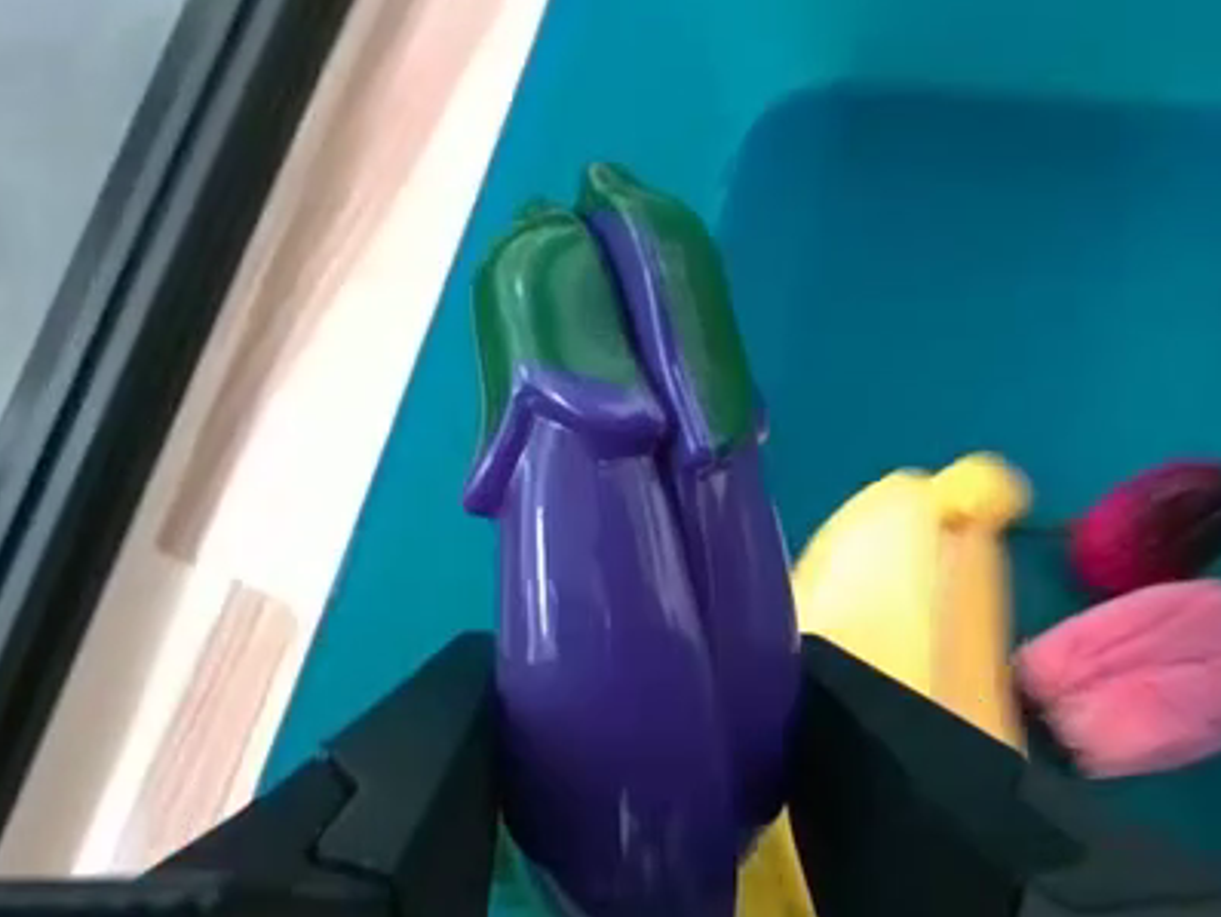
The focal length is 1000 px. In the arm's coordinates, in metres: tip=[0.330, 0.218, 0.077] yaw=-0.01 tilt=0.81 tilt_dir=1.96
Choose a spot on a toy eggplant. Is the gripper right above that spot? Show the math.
Toy eggplant: at (648, 676)
Spot straight below the gripper: (637, 676)
Gap right in the image ~ 0.009 m
Gap up in the image ~ -0.006 m
Image right, in the arm's axes = (cos(yaw), sin(yaw)) = (cos(-0.01), sin(-0.01)) = (1.000, -0.010)
Image up, in the arm's axes = (-sin(yaw), cos(yaw)) = (0.010, 1.000)
Move = gap right * image right + gap up * image up = 0.009 * (1.000, -0.010) + (-0.006) * (0.010, 1.000) = (0.009, -0.006) m
Goal = tip + move = (0.330, 0.218) + (0.009, -0.006) = (0.339, 0.212) m
Length of the move = sqrt(0.009**2 + (-0.006)**2) = 0.011 m
Lined up (within 0.02 m)? 0.011 < 0.02, so yes
